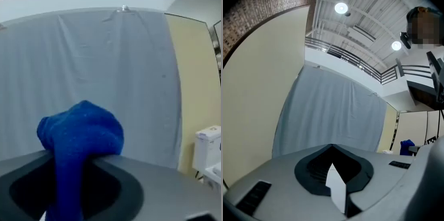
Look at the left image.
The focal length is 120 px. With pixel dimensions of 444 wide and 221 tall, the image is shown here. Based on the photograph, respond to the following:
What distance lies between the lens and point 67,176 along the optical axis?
9.0cm

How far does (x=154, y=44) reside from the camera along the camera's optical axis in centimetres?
104.4

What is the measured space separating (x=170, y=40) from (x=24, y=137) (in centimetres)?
159.2

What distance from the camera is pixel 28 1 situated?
121.5cm

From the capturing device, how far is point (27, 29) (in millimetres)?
752

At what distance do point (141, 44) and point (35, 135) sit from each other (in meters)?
1.19

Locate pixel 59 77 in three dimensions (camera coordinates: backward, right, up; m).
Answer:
(-0.847, -0.378, 0.250)

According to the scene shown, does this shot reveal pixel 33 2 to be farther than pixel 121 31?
Yes

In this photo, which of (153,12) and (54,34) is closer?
(54,34)

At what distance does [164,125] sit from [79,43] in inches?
38.93

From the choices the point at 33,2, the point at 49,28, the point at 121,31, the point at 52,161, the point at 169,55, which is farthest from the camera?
the point at 33,2

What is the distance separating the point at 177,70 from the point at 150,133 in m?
0.62

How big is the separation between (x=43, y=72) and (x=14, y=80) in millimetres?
274

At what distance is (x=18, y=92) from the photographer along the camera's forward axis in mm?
783

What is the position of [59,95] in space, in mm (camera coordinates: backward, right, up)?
(-855, -382, 103)

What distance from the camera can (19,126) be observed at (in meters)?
0.81

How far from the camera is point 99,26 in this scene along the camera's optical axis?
35.74 inches

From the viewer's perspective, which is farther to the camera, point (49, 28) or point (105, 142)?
point (49, 28)

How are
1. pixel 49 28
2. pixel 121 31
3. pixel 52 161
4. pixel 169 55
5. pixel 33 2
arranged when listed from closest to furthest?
1. pixel 52 161
2. pixel 49 28
3. pixel 121 31
4. pixel 169 55
5. pixel 33 2

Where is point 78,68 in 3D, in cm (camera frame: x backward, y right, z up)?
(-87.7, -23.6, 32.1)

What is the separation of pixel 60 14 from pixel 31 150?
1235 millimetres

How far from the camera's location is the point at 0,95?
74.8 cm

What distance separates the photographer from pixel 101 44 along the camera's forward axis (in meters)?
0.92
